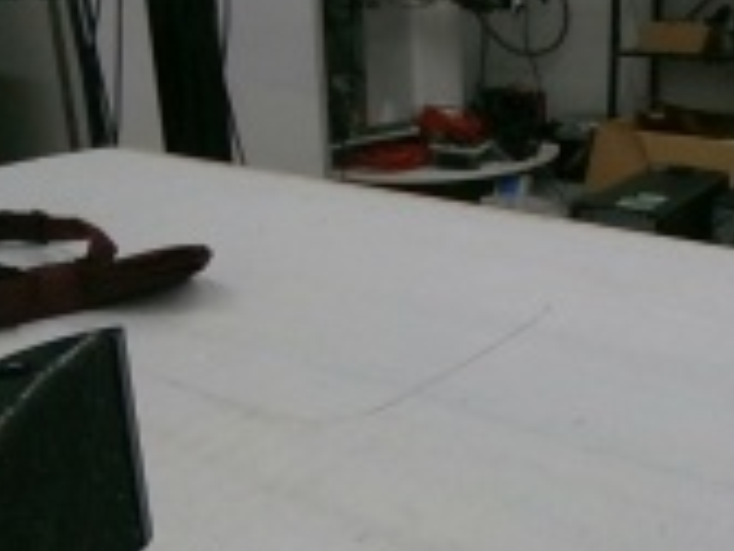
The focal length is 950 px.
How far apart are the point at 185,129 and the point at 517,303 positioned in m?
1.24

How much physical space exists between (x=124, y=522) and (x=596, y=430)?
0.21 meters

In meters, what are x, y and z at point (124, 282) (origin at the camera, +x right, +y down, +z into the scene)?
(-0.097, 0.003, 0.401)

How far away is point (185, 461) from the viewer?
27.7 centimetres

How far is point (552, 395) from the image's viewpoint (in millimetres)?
302

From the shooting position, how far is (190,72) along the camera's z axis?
1.51 meters

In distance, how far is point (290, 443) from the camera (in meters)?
0.28

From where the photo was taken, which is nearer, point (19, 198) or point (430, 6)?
point (19, 198)

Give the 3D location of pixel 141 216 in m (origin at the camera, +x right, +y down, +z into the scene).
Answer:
(-0.123, -0.032, 0.552)

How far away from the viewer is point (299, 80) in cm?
280.7

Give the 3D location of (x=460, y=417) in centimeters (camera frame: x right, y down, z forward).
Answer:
(3.0, 4.4, 29.1)

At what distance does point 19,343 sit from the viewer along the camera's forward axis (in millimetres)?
369

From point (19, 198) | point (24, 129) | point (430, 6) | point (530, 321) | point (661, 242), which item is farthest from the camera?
point (430, 6)

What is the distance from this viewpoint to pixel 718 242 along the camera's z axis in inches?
69.71

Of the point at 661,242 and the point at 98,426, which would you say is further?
the point at 661,242

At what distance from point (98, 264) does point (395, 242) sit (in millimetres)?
145

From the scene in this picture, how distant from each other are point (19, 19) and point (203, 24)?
1067 mm

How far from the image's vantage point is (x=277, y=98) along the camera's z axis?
2.75 metres

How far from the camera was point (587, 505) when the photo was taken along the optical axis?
0.24m

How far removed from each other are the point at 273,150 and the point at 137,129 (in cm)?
80.5

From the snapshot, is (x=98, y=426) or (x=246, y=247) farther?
(x=246, y=247)

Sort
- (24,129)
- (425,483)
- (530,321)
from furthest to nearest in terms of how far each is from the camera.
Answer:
(24,129) > (530,321) > (425,483)

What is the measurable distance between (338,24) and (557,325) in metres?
2.98
